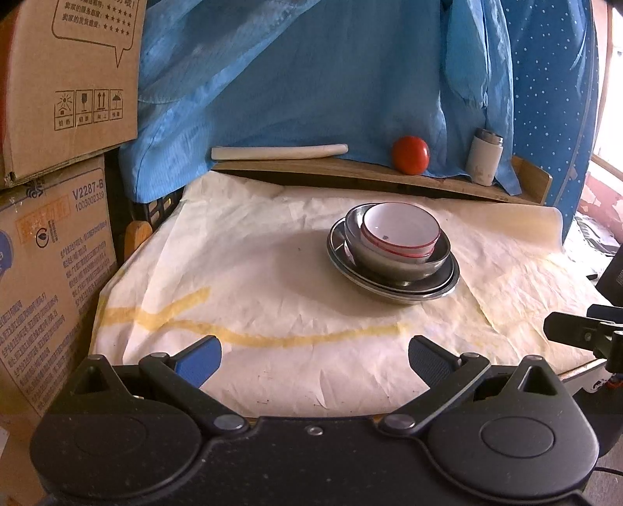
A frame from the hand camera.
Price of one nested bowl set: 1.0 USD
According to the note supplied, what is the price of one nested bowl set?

1.0 USD

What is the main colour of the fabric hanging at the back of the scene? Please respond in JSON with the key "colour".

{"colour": "blue"}

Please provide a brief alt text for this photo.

Gripper facing nested bowls on a covered table

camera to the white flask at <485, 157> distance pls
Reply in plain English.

I'd estimate 18.5 inches.

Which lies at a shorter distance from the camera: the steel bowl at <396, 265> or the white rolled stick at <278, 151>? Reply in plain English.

The steel bowl, it seems.

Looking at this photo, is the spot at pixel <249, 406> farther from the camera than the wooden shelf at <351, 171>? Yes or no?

No

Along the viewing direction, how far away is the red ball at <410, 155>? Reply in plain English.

About 17.7 inches from the camera.

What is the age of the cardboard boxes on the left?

The photo cannot show their age.

